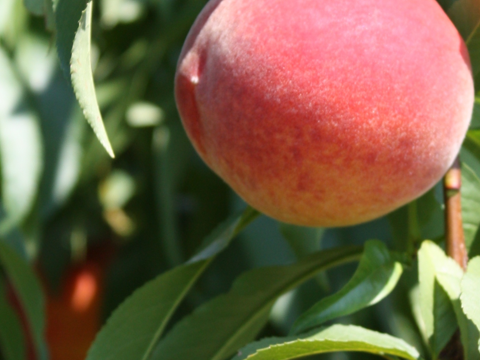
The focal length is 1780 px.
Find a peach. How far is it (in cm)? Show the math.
Position in the image: (325, 90)
Opposite edges: (179, 69), (471, 110)
Span in the image = sqrt((471 - 179)^2 + (110 - 69)^2) = 295 px
True span ≈ 6.7 cm
Depth = focal length * true span / span in the image = 1780 * 6.7 / 295 = 40.4 cm
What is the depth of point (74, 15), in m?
0.401
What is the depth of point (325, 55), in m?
0.400
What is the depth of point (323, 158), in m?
0.400
